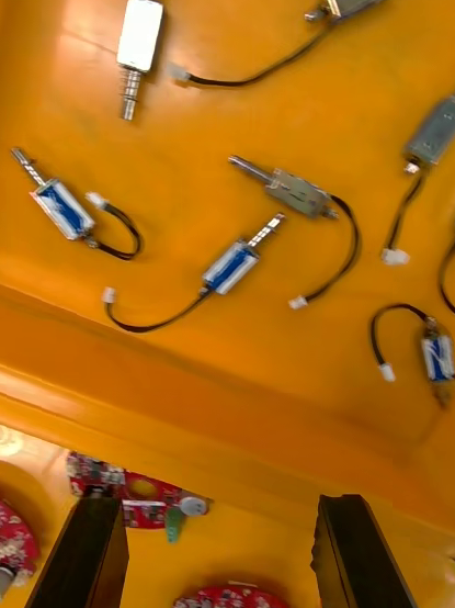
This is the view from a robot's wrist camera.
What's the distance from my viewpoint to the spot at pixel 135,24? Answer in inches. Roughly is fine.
Approximately 7 inches.
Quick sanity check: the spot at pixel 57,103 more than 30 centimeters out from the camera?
No.
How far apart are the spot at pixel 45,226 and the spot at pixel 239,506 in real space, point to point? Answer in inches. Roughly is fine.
Approximately 7 inches.
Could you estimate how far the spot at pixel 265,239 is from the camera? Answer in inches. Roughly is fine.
Approximately 9 inches.
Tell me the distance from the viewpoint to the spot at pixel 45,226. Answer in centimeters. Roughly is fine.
Approximately 23 centimeters.
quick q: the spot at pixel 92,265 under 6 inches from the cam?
No.
